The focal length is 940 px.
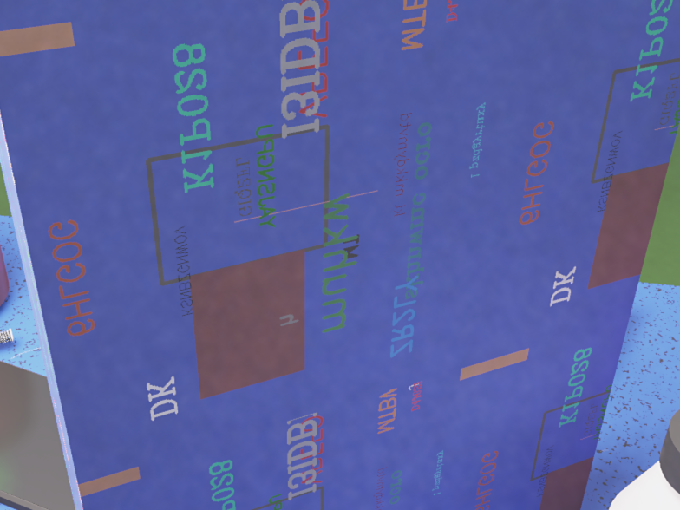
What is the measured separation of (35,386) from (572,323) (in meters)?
0.28

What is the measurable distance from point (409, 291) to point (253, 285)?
0.169 ft

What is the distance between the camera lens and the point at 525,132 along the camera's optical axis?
264 millimetres

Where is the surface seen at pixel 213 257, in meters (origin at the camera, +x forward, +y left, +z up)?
(0.243, 0.033, -0.001)

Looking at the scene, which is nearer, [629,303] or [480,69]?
[480,69]

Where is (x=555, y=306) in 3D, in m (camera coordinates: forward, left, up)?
(0.312, -0.072, -0.017)

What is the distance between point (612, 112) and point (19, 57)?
0.547ft

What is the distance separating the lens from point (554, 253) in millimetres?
298

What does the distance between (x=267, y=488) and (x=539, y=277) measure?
0.364ft

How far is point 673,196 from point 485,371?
1843 mm

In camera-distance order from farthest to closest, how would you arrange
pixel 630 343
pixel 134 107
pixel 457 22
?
1. pixel 630 343
2. pixel 457 22
3. pixel 134 107

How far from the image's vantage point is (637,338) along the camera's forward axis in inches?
20.40

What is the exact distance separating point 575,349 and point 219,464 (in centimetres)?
13.1

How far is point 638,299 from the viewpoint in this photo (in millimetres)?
547

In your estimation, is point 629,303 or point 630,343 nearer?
point 629,303

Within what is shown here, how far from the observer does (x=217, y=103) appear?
219mm

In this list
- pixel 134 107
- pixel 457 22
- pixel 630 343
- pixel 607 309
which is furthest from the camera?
pixel 630 343

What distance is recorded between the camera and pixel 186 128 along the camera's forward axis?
8.64 inches

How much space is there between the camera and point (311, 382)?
28.4 cm

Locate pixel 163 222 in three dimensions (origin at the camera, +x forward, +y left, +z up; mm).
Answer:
(231, 43, 8)

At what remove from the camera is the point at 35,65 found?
197 millimetres

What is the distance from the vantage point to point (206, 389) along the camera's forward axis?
0.877ft
